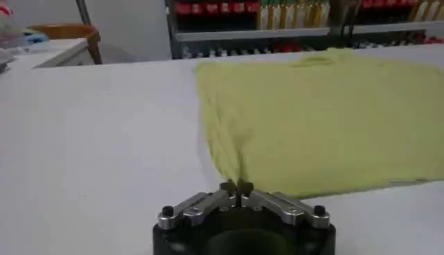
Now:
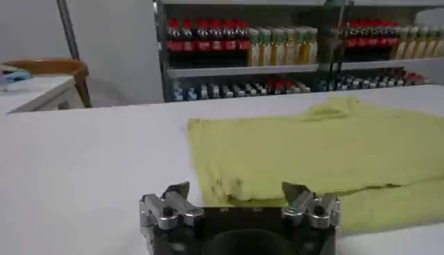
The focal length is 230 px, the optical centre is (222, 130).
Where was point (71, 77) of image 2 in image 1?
[85, 40]
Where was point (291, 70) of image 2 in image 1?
[301, 34]
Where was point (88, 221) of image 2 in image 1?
[107, 143]
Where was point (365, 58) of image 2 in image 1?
[380, 21]
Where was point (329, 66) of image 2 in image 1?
[341, 30]
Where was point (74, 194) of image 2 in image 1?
[95, 126]
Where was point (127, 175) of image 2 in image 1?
[137, 114]
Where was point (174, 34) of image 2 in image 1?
out of view
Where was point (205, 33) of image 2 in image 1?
out of view
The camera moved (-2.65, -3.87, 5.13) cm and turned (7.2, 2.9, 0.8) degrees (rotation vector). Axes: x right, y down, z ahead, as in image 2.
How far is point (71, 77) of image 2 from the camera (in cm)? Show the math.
In image 1: (85, 40)
Lens distortion: small
Corrected for the turn = (85, 40) rotated by (-7.2, -2.9, -0.8) degrees = (74, 72)
Shift in y = 72 − 77 = -5 px, too small to triangulate
Estimated depth ≈ 81.2 cm
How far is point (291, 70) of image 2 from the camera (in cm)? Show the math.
In image 1: (301, 34)
Lens distortion: small
Corrected for the turn = (301, 34) rotated by (-7.2, -2.9, -0.8) degrees = (284, 67)
Shift in x = 284 − 291 = -7 px, too small to triangulate
Estimated depth ≈ 133.1 cm
